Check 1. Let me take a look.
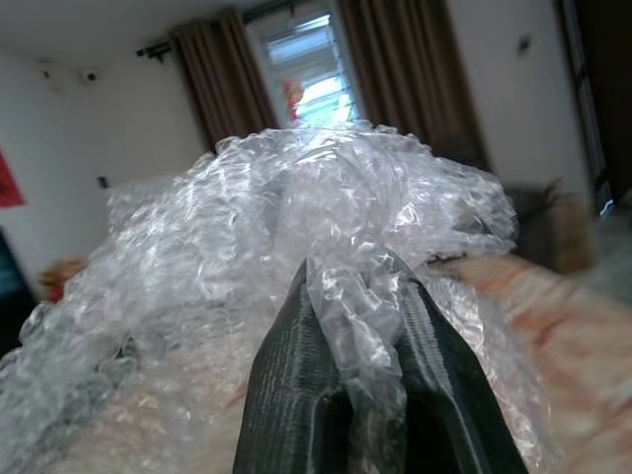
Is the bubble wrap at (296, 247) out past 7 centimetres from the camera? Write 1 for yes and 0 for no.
1

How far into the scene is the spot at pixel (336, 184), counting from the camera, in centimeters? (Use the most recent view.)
10.8 centimetres

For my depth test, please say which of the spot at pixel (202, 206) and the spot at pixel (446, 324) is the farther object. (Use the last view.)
the spot at pixel (202, 206)

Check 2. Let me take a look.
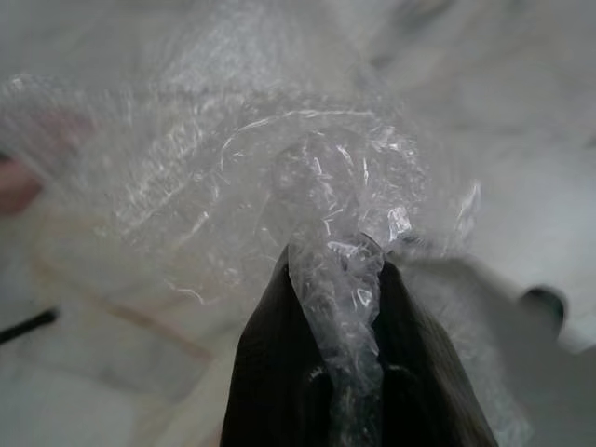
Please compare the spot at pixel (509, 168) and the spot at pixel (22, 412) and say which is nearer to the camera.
the spot at pixel (509, 168)

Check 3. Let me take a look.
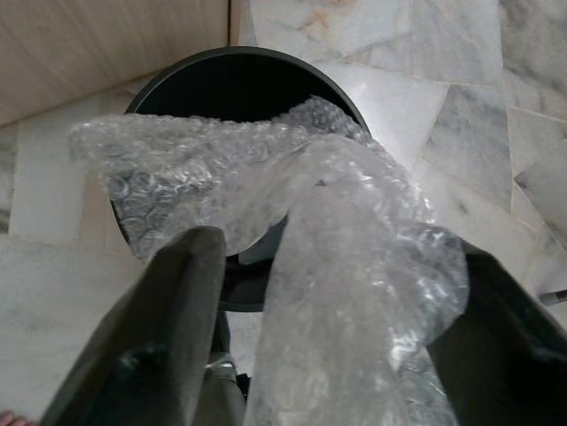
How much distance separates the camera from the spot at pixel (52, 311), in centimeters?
58.9 centimetres

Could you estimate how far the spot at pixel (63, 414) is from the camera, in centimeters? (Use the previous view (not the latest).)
82.7 centimetres

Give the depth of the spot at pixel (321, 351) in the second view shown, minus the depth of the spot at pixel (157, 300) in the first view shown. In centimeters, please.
-5.2 centimetres

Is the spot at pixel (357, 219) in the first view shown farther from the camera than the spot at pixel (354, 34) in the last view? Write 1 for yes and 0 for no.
0

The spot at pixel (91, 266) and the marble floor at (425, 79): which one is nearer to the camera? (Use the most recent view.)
the spot at pixel (91, 266)

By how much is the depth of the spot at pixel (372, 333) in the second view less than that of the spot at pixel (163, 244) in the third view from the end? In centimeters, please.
5.5 centimetres

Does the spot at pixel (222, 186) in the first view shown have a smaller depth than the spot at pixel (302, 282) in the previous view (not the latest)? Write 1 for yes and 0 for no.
0

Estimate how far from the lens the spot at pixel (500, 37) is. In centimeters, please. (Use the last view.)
84.7 centimetres

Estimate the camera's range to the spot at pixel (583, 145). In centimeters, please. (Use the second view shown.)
61.6 centimetres

